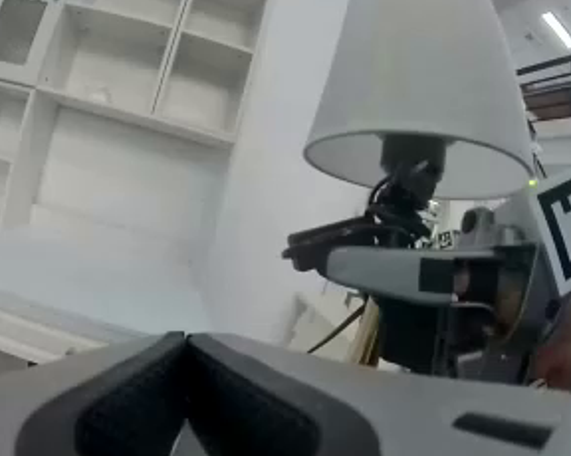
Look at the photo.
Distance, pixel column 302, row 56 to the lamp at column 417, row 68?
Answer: Approximately 1.279 m.
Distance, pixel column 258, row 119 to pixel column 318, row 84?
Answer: Approximately 0.339 m.
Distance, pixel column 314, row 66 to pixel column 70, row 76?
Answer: Approximately 1.060 m.
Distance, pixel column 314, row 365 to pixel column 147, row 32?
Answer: Approximately 1.138 m.
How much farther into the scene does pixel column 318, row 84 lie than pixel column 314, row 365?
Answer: Approximately 1.202 m.
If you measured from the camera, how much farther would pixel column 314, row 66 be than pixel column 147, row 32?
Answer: Approximately 0.441 m.
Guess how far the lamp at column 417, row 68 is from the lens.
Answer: Approximately 0.159 m.
